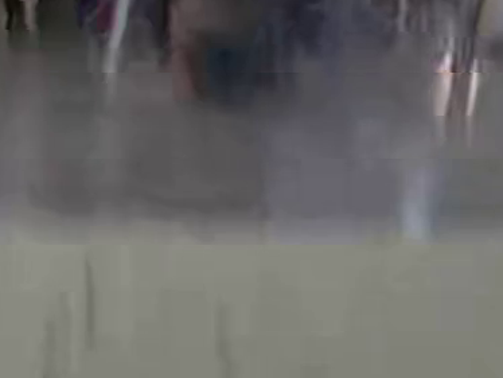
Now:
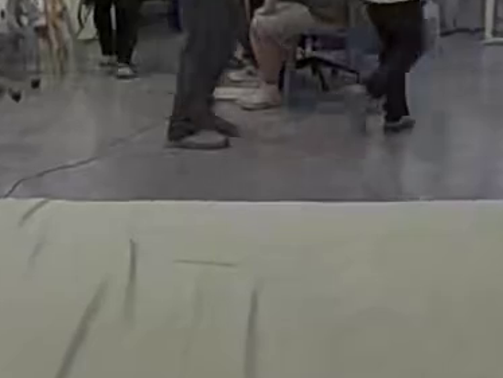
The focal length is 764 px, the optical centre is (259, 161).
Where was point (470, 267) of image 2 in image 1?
[432, 302]
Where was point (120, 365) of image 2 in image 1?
out of view
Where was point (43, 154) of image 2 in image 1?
out of view
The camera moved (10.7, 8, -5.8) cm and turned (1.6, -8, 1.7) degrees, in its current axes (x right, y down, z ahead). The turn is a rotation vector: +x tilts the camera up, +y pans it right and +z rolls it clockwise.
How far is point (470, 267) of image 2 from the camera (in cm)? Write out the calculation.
In image 1: (432, 302)
Lens distortion: too large to triangulate
Estimated depth ~ 119.0 cm
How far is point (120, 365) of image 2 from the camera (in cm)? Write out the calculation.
In image 1: out of view, so can't triangulate
Estimated depth ~ 91.7 cm
